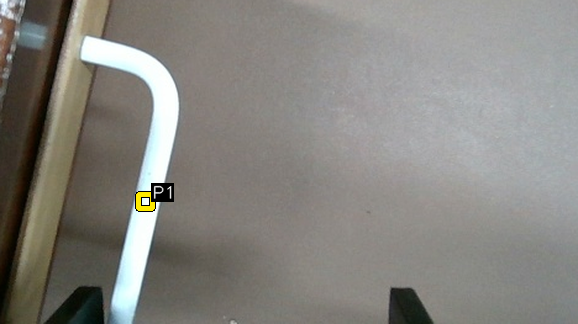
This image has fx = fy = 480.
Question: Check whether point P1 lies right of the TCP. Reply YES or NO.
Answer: NO

